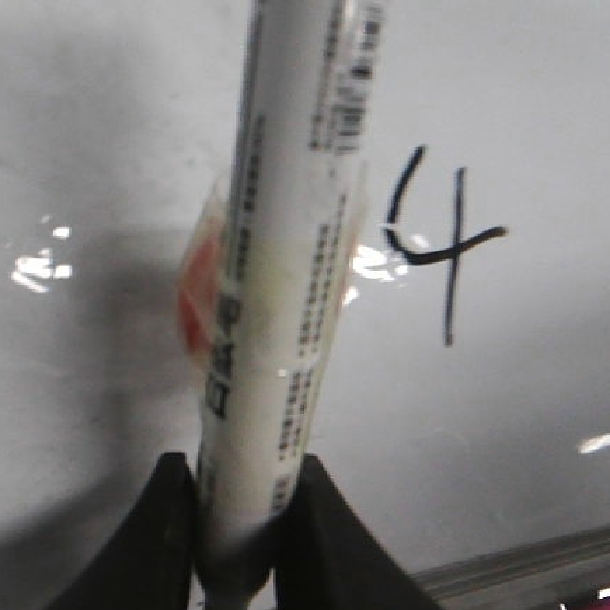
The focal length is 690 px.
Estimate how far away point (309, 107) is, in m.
0.08
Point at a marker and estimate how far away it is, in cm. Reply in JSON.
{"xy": [293, 204], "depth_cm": 8.5}
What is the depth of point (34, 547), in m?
0.13
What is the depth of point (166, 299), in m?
0.13
